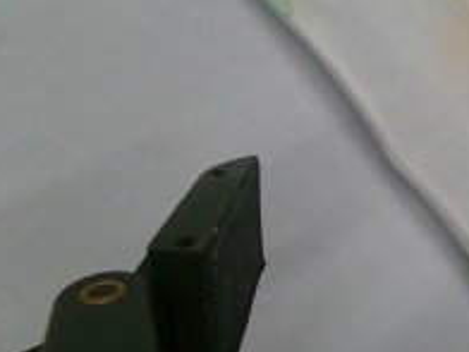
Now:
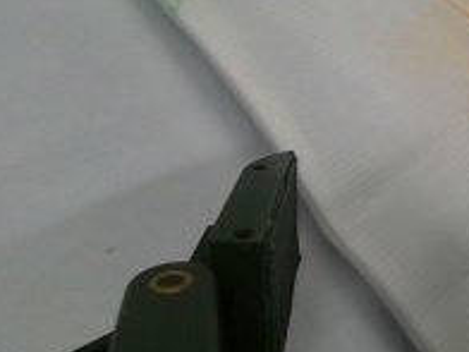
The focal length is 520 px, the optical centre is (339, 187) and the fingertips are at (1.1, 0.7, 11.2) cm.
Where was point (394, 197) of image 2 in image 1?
[439, 143]
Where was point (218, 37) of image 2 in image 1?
[317, 35]
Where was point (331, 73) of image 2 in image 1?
[391, 59]
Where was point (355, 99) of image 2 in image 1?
[408, 77]
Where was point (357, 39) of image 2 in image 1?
[408, 36]
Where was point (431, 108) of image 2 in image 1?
[462, 84]
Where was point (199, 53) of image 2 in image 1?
[304, 47]
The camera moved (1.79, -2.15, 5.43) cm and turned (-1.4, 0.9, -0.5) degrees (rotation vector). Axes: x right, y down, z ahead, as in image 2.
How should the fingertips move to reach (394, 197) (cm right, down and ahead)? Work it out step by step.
Match in image 1: (439, 143)
Lens distortion: small
Corrected for the turn = (439, 143) rotated by (1.4, -0.9, 0.5) degrees = (431, 131)
Parallax in y = 131 - 197 = -66 px
Pixels from centre = 131 - 187 = -56 px
Depth = (focal length * move down - pixels from centre * move ahead) / parallax = (520 * (-2.15) - (-56) * 5.43) / (-66) = (-1118 - (-304.08)) / (-66) = -813.92 / (-66) = 12.3 cm
Right of the camera = (x - centre x) * depth / focal length = (394 - 339) * 12.3 / 520 = 1.3 cm
Down from the camera = (y - centre y) * depth / focal length = (197 - 187) * 12.3 / 520 = 0.2 cm
From the fingertips = (right, down, depth) - fingertips = (1.3, 0.2, 12.3) - (1.1, 0.7, 11.2) = (0.2, -0.5, 1.1) cm
If I closed now, would that point be between the fingertips? maybe
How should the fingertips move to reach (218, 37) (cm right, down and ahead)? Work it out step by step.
Match in image 1: (317, 35)
Lens distortion: small
Corrected for the turn = (317, 35) rotated by (1.4, -0.9, 0.5) degrees = (310, 21)
Parallax in x = 310 - 218 = 92 px
Pixels from centre = 310 - 339 = -29 px
Depth = (focal length * move right - pixels from centre * move ahead) / parallax = (520 * 1.79 - (-29) * 5.43) / 92 = (930.8 - (-157.47)) / 92 = 1088.27 / 92 = 11.8 cm
Right of the camera = (x - centre x) * depth / focal length = (218 - 339) * 11.8 / 520 = -2.7 cm
Down from the camera = (y - centre y) * depth / focal length = (37 - 187) * 11.8 / 520 = -3.4 cm
From the fingertips = (right, down, depth) - fingertips = (-2.7, -3.4, 11.8) - (1.1, 0.7, 11.2) = (-3.8, -4.1, 0.6) cm
If I closed now, would that point be between the fingertips? no
